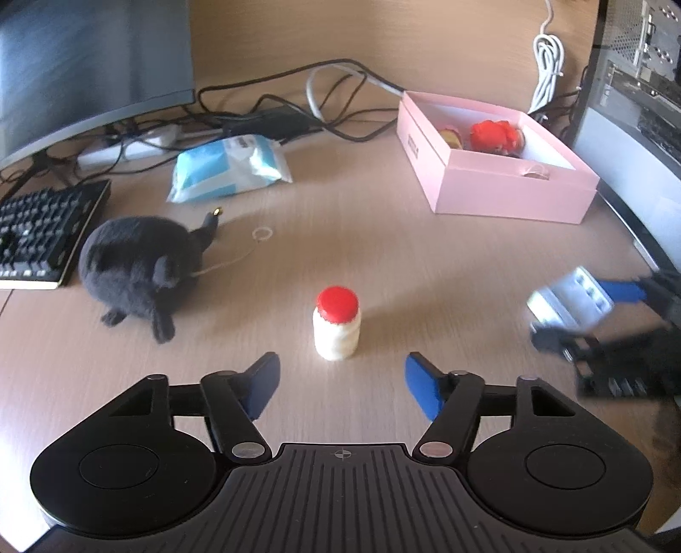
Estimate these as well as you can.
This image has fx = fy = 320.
[request] What's the distance to pixel (450, 47) from the camera position, in m? Answer in a sentence.
[reply] I'd estimate 0.354 meters.
[request] Estimate the distance from the camera to pixel (272, 149). (Unit: m) Tell me briefly.
[reply] Estimated at 0.309 meters.
[request] Along the viewing direction, how far away is pixel (335, 363), in m? Tell me briefly.
[reply] Roughly 0.190 meters from the viewpoint.
[request] In terms of distance to the camera, which is greater: pixel (118, 483) or pixel (456, 321)? Answer in a sentence.
[reply] That would be pixel (456, 321).
[request] What distance separates pixel (400, 385) from the camera, in m? Tell me briefly.
[reply] Around 0.181 meters.
[request] Work out how far pixel (418, 366) is from the camera's viewpoint. (Unit: m) Tell me briefly.
[reply] Maybe 0.117 meters.
[request] How much distance lies between pixel (400, 385) and pixel (456, 321), point to point, in m? Answer in a sentence.
[reply] I get 0.064 meters.
